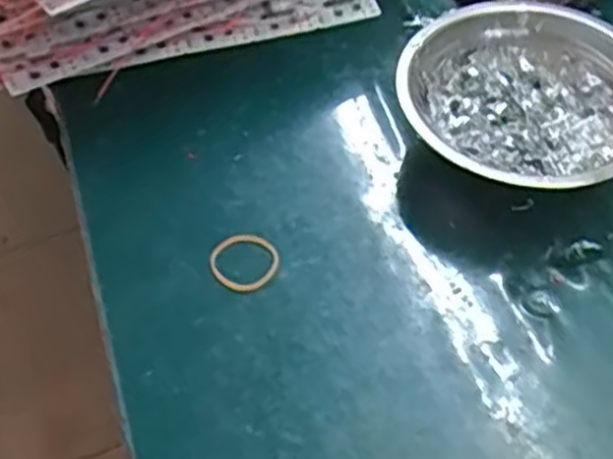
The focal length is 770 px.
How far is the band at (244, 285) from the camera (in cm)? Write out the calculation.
Edges: (208, 262), (280, 262)
Physical size ≈ 3.3 cm
Size in the image = 280 - 208 = 72 px
Depth = focal length * physical size / size in the image = 770 * 3.3 / 72 = 35.3 cm
